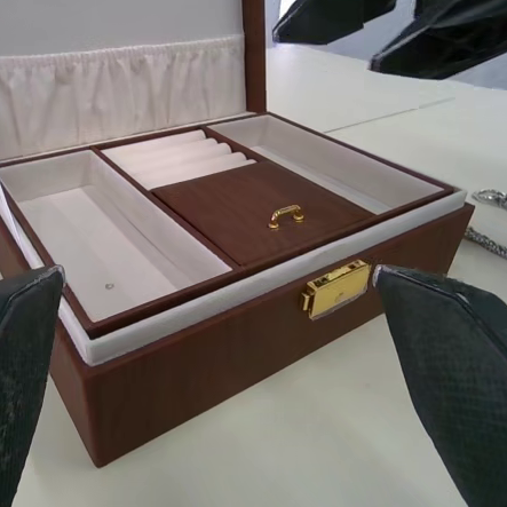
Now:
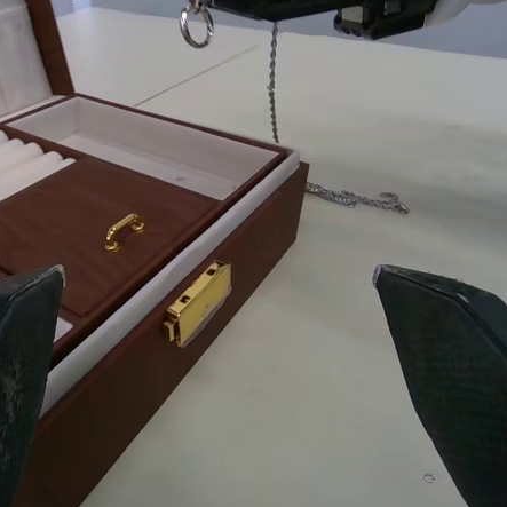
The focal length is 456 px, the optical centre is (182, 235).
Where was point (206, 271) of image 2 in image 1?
[348, 265]
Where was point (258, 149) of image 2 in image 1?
[423, 182]
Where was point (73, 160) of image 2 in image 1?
[255, 161]
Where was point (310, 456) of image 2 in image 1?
[406, 450]
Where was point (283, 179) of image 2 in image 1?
[442, 212]
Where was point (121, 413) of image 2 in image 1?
[250, 354]
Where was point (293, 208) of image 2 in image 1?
[448, 244]
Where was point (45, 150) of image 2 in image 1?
[233, 150]
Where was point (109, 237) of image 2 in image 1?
[273, 218]
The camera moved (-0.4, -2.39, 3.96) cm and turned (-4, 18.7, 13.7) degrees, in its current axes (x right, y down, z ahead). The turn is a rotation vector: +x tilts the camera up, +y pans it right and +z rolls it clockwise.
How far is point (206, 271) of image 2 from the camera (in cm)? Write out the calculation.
In image 1: (348, 265)
Lens distortion: small
Corrected for the turn = (348, 265) rotated by (4, -18.7, -13.7) degrees = (192, 212)
Disparity in y = 212 - 271 = -59 px
Pixels from centre = 212 - 235 = -23 px
Depth = (focal length * move down - pixels from centre * move ahead) / disparity = (456 * (-2.39) - (-23) * 3.96) / (-59) = (-1089.84 - (-91.08)) / (-59) = -998.76 / (-59) = 16.9 cm
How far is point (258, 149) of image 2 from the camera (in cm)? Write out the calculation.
In image 1: (423, 182)
Lens distortion: small
Corrected for the turn = (423, 182) rotated by (4, -18.7, -13.7) degrees = (238, 122)
Disparity in y = 122 - 149 = -27 px
Pixels from centre = 122 - 235 = -113 px
Depth = (focal length * move down - pixels from centre * move ahead) / disparity = (456 * (-2.39) - (-113) * 3.96) / (-27) = (-1089.84 - (-447.48)) / (-27) = -642.36 / (-27) = 23.8 cm
